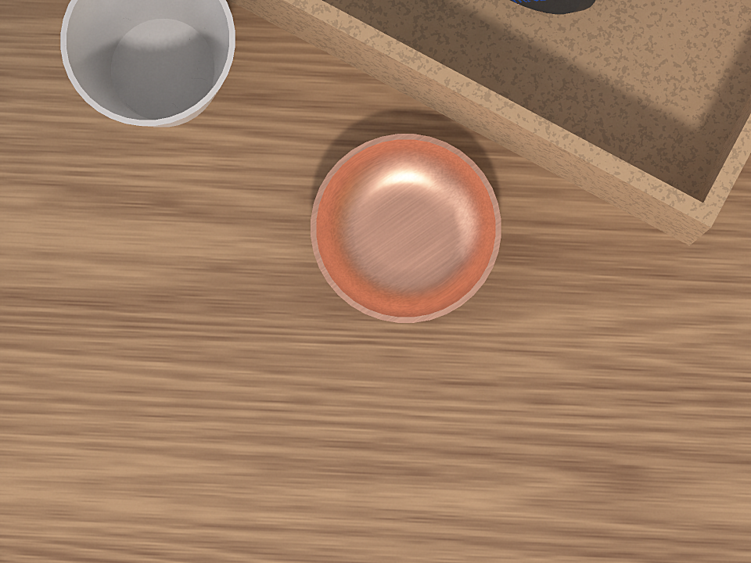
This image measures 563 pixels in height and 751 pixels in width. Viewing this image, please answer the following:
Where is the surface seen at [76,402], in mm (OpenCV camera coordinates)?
(-161, 65, 1130)

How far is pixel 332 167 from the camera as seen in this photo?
1.143m

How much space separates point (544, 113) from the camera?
1.143m

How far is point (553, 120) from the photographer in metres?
1.143

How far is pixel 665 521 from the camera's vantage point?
3.683 ft

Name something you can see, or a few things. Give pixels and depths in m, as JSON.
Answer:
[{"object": "cup", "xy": [148, 56], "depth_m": 1.146}]

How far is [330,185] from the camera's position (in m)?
1.120

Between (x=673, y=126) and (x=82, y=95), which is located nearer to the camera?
(x=82, y=95)

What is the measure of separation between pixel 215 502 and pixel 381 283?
14.7cm

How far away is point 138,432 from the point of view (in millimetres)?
1128

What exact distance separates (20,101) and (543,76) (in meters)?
0.285

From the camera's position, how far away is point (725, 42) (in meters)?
1.147

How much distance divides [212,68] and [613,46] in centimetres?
21.9

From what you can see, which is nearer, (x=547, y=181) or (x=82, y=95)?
(x=82, y=95)

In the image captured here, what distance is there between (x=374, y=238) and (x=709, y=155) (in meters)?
0.187

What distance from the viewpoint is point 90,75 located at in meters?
1.104

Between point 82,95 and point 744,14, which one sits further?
point 744,14

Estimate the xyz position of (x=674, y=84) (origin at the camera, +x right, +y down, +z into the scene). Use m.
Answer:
(0.163, -0.107, 1.145)
